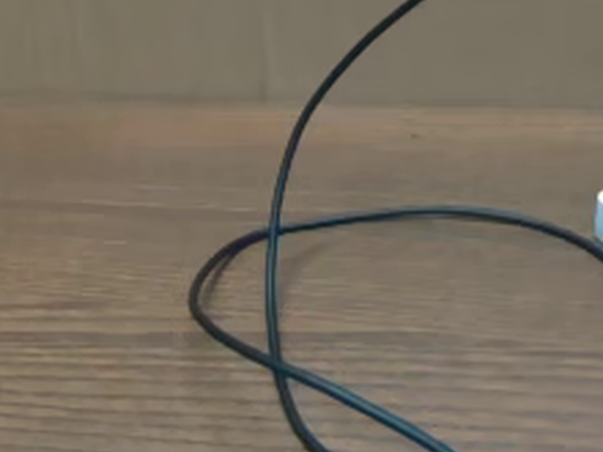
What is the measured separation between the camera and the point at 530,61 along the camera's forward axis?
0.60m

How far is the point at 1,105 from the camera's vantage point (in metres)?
0.68

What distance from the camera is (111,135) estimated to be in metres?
0.62

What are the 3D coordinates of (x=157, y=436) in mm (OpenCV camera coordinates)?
(-59, 84, 365)

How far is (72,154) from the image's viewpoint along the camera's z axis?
23.42 inches

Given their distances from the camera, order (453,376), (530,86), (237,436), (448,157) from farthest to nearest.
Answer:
(530,86)
(448,157)
(453,376)
(237,436)

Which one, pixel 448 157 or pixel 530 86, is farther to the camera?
pixel 530 86

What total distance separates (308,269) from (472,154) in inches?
6.28

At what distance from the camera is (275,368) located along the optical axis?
1.286 ft

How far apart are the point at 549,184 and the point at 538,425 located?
0.20 meters

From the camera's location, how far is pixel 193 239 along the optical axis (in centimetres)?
49.2

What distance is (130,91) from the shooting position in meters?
0.68

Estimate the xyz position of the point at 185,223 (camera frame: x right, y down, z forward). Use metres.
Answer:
(-0.067, -0.002, 0.508)

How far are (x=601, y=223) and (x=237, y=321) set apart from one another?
0.19m

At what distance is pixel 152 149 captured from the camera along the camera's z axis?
1.943ft

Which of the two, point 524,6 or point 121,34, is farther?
point 121,34

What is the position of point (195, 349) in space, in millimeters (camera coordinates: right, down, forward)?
(-49, 55, 412)

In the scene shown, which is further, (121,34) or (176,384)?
(121,34)

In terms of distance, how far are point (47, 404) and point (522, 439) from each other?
0.20 m

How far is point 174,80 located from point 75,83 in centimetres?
8.3

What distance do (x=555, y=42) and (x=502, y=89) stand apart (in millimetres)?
47

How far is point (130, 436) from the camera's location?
1.201 feet

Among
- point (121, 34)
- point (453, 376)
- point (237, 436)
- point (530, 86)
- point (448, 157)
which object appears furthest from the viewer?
point (121, 34)
